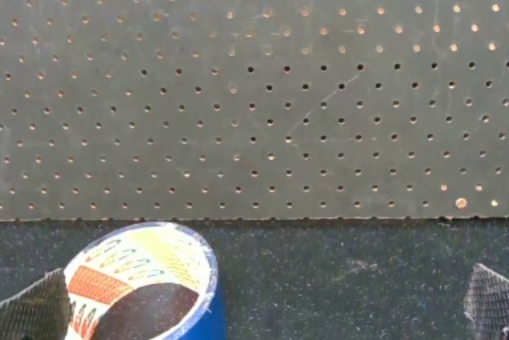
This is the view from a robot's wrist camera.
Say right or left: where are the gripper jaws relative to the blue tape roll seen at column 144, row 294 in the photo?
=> right
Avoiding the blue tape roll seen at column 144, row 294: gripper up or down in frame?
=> up
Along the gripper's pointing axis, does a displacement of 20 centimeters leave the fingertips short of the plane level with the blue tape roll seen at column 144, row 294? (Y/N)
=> N
